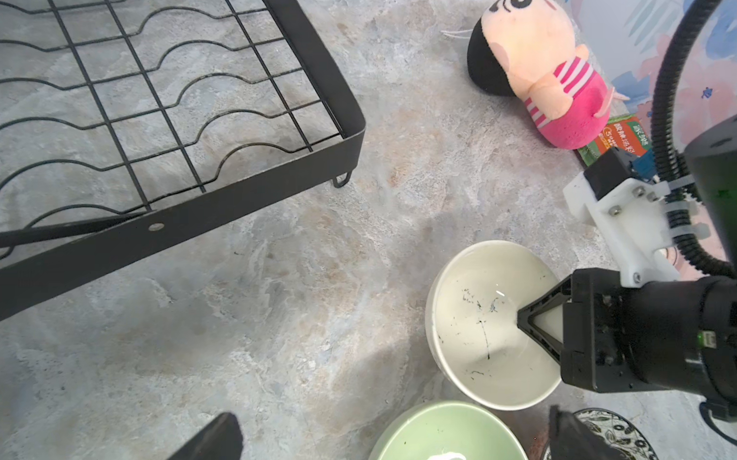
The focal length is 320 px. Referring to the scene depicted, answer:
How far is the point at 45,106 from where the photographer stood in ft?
0.91

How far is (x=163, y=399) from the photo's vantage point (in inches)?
9.12

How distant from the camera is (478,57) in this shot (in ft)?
1.17

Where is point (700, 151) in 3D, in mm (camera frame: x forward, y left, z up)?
(116, -130, 29)

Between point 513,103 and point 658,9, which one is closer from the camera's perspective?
point 513,103

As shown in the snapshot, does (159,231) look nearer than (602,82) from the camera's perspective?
Yes

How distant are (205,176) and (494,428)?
287mm

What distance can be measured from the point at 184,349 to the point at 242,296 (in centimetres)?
4.9

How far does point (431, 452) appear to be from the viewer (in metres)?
0.23

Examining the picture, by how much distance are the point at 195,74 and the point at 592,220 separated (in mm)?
346

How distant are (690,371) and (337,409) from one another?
219mm

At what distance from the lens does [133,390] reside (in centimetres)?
23.1

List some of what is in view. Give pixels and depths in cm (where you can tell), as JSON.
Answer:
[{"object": "plush doll", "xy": [533, 70], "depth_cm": 32.6}, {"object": "black wire dish rack", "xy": [141, 97]}, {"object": "cream bowl", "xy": [479, 322], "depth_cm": 28.0}]

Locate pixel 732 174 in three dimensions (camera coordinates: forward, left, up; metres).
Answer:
(0.105, -0.130, 0.019)

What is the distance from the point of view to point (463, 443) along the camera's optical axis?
0.23 m

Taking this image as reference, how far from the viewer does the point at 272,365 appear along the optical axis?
0.821 feet

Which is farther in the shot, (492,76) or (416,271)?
(492,76)

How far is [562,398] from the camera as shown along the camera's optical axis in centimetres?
28.1
